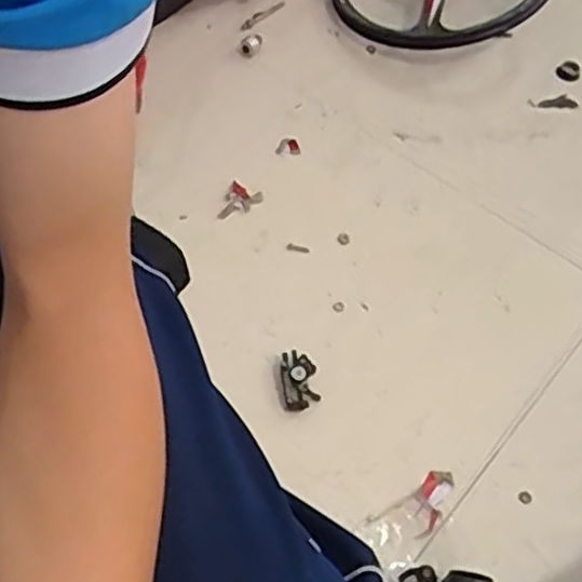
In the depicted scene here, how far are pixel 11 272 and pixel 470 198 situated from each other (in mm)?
988

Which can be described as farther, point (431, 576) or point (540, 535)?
point (540, 535)

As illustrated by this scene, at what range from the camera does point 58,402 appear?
29.3 centimetres

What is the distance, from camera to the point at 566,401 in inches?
41.87

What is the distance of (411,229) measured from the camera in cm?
115.4

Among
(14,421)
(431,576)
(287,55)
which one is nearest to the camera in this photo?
(14,421)

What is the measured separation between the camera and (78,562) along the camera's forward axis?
0.876 ft

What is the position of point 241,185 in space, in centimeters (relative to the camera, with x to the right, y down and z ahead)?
(-8.0, -16.9, 116.1)

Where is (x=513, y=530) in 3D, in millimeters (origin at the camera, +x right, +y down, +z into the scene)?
(280, 303, 923)

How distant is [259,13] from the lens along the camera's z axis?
1355 mm

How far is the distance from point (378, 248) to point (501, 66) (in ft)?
1.557

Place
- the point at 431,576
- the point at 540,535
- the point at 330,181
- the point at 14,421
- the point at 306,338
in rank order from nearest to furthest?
the point at 14,421 → the point at 431,576 → the point at 540,535 → the point at 306,338 → the point at 330,181

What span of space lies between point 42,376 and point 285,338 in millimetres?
758

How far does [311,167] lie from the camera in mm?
1189

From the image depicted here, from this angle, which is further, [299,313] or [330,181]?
[330,181]

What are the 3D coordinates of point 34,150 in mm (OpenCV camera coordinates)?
(-101, -55, 280)

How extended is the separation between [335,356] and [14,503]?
767 mm

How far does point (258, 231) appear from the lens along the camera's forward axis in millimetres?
1110

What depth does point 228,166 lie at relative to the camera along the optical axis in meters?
1.178

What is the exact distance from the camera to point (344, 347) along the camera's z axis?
1032 millimetres

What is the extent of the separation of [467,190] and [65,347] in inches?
39.40

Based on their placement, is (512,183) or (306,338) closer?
(306,338)

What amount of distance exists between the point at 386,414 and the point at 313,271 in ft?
0.783
